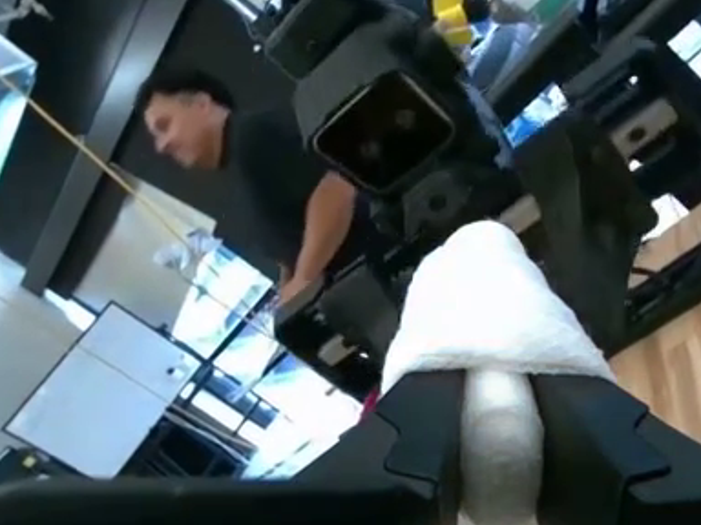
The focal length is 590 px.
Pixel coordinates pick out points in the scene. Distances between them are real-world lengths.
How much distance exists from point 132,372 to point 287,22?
4.675 m

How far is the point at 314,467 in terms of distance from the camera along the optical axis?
0.203 ft

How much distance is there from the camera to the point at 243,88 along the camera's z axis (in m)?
3.566

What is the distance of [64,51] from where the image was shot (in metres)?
3.779

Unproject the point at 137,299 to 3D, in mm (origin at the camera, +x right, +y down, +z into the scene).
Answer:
(-1562, 280, 4661)

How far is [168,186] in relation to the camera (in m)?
4.086

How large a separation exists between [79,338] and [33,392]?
460 mm

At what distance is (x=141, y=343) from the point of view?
465.0 centimetres

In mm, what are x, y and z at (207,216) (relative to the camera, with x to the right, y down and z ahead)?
(-941, -313, 4136)

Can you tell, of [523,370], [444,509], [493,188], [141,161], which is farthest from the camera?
[141,161]

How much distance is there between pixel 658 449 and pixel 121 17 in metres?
4.025

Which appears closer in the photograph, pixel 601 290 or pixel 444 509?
pixel 444 509

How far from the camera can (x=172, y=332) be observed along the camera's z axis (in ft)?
15.420

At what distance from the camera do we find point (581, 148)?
0.647 ft

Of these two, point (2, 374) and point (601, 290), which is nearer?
point (601, 290)

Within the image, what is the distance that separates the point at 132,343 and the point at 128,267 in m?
0.578

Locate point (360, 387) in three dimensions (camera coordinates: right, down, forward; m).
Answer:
(0.006, 0.058, 0.275)

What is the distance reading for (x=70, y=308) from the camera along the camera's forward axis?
15.922 ft

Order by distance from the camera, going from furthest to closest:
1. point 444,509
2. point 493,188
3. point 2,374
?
1. point 2,374
2. point 493,188
3. point 444,509

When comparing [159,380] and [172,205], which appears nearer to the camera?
[172,205]

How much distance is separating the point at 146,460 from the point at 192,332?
98.8cm

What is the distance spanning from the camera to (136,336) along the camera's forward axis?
4.659 m

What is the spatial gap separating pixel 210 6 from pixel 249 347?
7.661 ft
